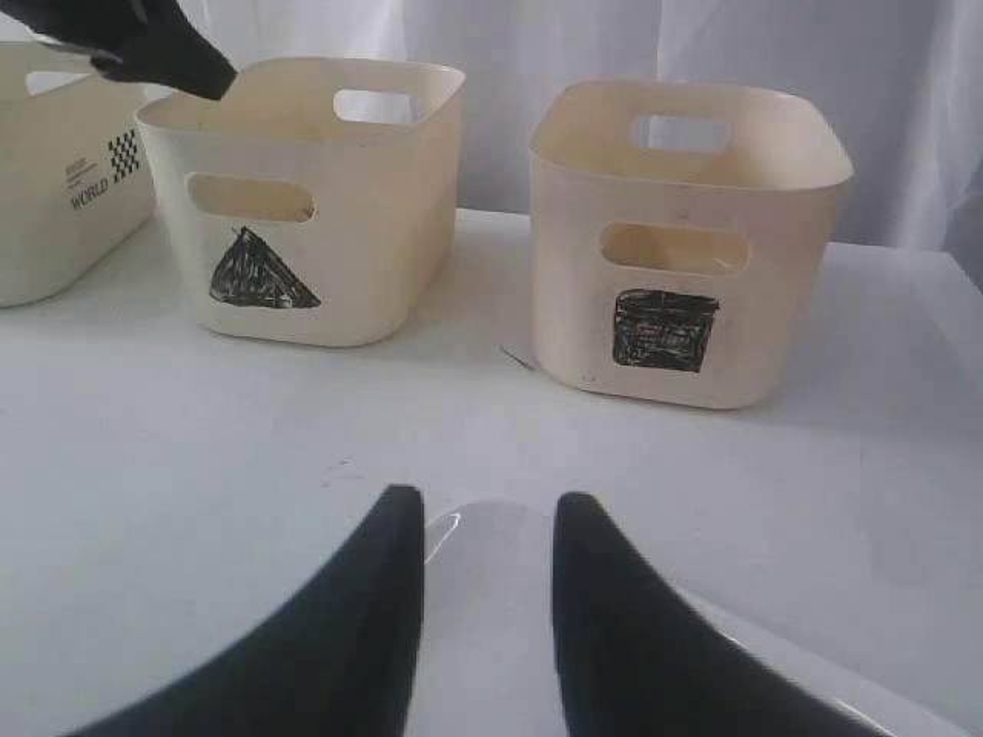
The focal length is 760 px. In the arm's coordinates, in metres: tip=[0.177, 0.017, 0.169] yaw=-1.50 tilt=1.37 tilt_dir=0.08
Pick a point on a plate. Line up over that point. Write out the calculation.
Plate: pixel (484, 614)
Where the gripper would land: below the image
Offset right in the image ≈ -0.004 m
Offset up in the image ≈ 0.133 m
Image right, in the arm's axes = (cos(yaw), sin(yaw)) = (cos(-1.50), sin(-1.50)) = (0.071, -0.997)
Image up, in the arm's axes = (-sin(yaw), cos(yaw)) = (0.997, 0.071)
Move = offset right × image right + offset up × image up = -0.004 × (0.071, -0.997) + 0.133 × (0.997, 0.071) = (0.132, 0.013) m
Target = tip + move = (0.177, 0.017) + (0.132, 0.013) = (0.309, 0.030) m
Distance to move = √(0.132² + 0.013²) = 0.133 m
Already lined up (within 0.02 m)? 0.133 ≥ 0.02, so no
